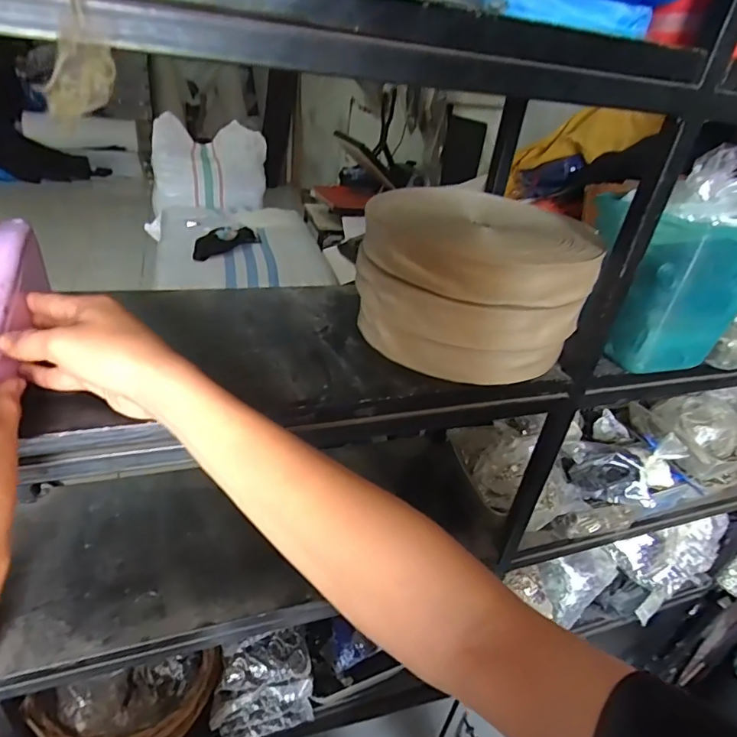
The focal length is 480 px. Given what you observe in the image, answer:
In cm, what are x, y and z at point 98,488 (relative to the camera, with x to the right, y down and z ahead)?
(-35.0, 15.6, 62.6)

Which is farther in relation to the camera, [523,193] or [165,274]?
[165,274]

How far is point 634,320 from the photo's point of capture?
0.462 meters

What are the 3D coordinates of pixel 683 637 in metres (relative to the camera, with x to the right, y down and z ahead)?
(0.691, 0.589, 1.060)

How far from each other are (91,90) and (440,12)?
183mm

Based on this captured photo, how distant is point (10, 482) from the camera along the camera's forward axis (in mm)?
280

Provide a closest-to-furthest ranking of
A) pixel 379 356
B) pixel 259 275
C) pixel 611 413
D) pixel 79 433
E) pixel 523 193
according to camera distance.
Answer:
pixel 79 433
pixel 379 356
pixel 611 413
pixel 523 193
pixel 259 275

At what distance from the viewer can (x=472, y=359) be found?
1.394ft

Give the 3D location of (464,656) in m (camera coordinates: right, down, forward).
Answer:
(0.048, 0.145, 0.243)

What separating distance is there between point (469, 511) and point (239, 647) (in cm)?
34.0

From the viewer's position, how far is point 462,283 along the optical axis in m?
0.388

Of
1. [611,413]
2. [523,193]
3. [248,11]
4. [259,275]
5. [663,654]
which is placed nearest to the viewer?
[248,11]

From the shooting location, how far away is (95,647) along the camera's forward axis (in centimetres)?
47.2

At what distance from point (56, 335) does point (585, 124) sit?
1492 mm

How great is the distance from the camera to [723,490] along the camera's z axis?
718 millimetres

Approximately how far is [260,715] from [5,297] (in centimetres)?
60.0

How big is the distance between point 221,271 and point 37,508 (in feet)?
6.108

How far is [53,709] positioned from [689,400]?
91.1cm

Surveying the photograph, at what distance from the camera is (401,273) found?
42.1 centimetres

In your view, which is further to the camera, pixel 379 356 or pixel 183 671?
pixel 183 671

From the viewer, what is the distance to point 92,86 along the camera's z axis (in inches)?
8.63

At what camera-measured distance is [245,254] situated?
2.514 m

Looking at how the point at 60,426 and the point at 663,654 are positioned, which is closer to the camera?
the point at 60,426
